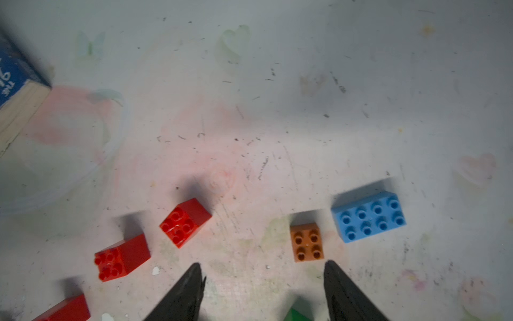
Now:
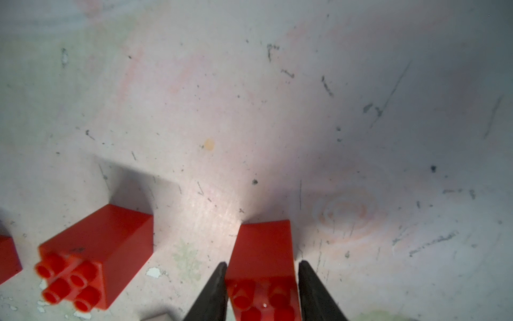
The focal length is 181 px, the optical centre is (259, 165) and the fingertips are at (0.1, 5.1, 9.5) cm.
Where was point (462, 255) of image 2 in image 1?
[279, 165]
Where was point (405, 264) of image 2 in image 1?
[261, 185]
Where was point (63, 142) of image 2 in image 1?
[99, 219]
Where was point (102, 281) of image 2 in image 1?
[121, 257]
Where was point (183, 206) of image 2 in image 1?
[154, 219]
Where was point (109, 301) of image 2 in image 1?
[127, 271]
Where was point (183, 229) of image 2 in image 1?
[159, 232]
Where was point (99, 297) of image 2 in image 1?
[122, 268]
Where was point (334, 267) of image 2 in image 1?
[233, 208]
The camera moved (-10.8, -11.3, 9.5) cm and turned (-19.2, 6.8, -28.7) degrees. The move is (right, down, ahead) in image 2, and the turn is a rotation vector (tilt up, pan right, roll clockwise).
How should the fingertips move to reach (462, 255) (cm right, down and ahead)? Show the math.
Same point in image 1: (279, 165)
Lens distortion: small
Without the rotation = (279, 165) rotated by (19.2, -6.8, 28.7) degrees = (271, 110)
Shift in x = 271 - 462 = -191 px
Pixels from centre = 271 - 259 = 12 px
Depth = (focal length * move right - pixels from centre * move ahead) / shift = (181 * (-10.8) - 12 * 9.5) / (-191) = (-1954.8 - 114) / (-191) = -2068.8 / (-191) = 10.8 cm
Right of the camera ≈ 12.2 cm
Down from the camera ≈ 5.0 cm
From the fingertips = (right, down, depth) - fingertips = (12.2, 5.0, 10.8) - (0.1, 5.1, 9.5) = (12.1, -0.1, 1.3) cm
Between the fingers? no
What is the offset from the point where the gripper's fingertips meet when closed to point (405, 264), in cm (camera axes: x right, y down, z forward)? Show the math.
Same point in image 1: (261, 185)
Lens distortion: small
Without the rotation = (261, 185) rotated by (19.2, -6.8, 28.7) degrees = (245, 119)
Shift in x = 245 - 405 = -160 px
Pixels from centre = 245 - 259 = -14 px
Depth = (focal length * move right - pixels from centre * move ahead) / shift = (181 * (-10.8) - (-14) * 9.5) / (-160) = (-1954.8 - (-133)) / (-160) = -1821.8 / (-160) = 11.4 cm
Right of the camera ≈ 9.3 cm
Down from the camera ≈ 5.8 cm
From the fingertips = (right, down, depth) - fingertips = (9.3, 5.8, 11.4) - (0.1, 5.1, 9.5) = (9.2, 0.7, 1.9) cm
Between the fingers? no
